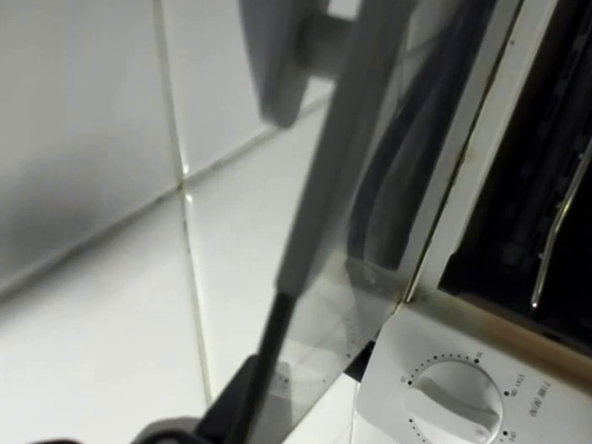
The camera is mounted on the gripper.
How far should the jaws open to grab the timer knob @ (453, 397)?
I'd say 4.1cm.
